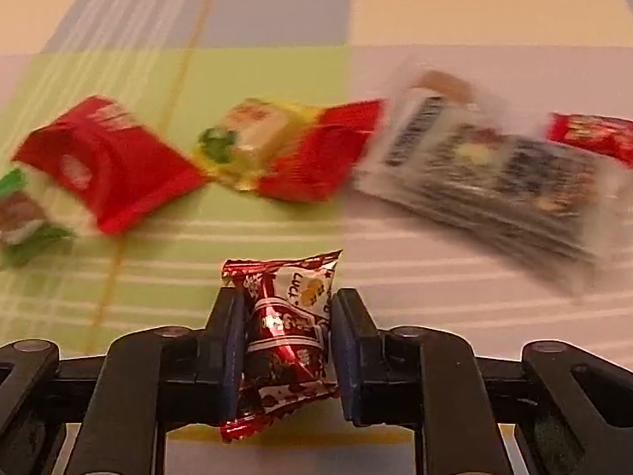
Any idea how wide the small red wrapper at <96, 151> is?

It measures about 0.034 meters.

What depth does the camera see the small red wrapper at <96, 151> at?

Its depth is about 0.209 meters.

